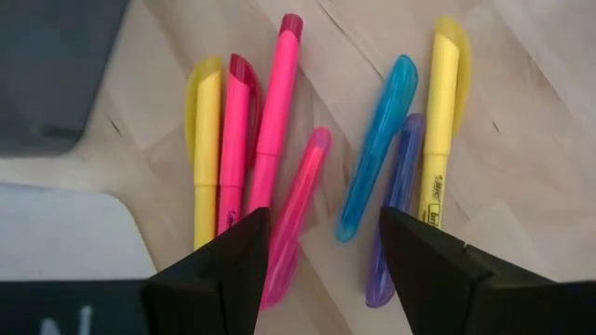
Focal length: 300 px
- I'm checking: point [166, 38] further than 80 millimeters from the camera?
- Yes.
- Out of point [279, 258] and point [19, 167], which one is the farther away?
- Point [19, 167].
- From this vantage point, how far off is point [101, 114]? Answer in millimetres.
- About 158 millimeters.
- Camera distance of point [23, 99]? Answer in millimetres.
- About 127 millimeters.
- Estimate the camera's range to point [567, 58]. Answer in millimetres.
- About 138 millimeters.
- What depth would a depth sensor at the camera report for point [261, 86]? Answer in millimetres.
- About 149 millimeters.
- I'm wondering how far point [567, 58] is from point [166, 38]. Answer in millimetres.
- About 195 millimeters.
